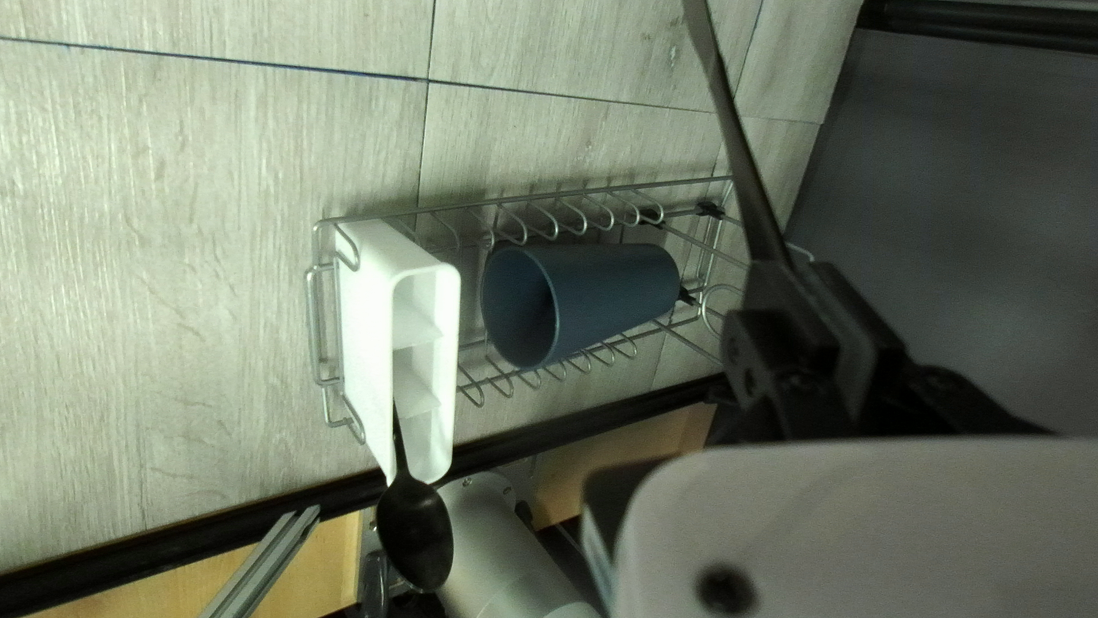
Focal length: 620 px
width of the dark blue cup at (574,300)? roughly 7.9 cm
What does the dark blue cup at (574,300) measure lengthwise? roughly 15.7 cm
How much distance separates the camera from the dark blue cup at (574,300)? roughly 42.3 cm
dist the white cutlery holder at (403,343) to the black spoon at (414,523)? roughly 10.1 cm
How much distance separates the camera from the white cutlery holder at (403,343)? roughly 35.3 cm
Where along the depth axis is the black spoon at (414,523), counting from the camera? roughly 34.6 cm
